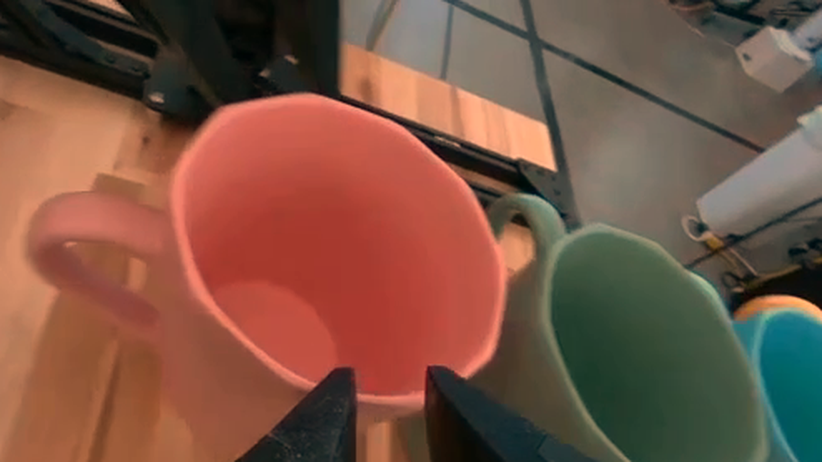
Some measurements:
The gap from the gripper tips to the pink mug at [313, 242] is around 8.6 cm.
